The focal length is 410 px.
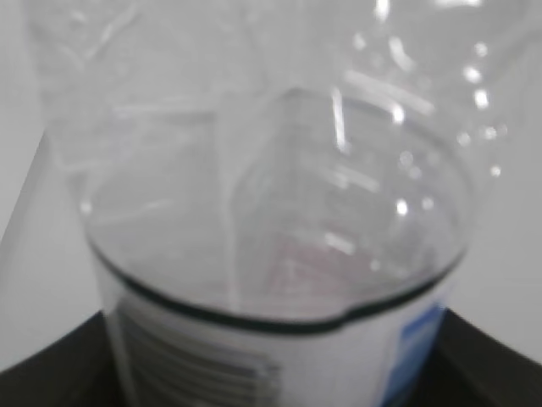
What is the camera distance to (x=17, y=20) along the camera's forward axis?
1.308 ft

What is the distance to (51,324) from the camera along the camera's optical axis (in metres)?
0.380

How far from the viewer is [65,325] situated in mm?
379

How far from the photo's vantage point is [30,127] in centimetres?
42.8

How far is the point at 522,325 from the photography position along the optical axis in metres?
0.310

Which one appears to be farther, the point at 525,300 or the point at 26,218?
the point at 26,218

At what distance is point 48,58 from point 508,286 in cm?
47.8

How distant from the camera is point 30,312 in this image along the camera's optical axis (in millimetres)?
386

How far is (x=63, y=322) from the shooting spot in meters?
0.380

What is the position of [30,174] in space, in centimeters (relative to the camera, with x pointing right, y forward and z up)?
(-25.2, 43.7, 1.5)

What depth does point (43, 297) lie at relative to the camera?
0.391 m

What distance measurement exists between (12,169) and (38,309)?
5.42 inches

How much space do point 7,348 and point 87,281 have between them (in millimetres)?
86

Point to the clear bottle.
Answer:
(271, 187)

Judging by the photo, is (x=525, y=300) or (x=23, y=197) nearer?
(x=525, y=300)

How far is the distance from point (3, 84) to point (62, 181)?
107 millimetres

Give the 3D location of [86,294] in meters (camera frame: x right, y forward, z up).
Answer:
(-0.173, 0.389, -0.099)
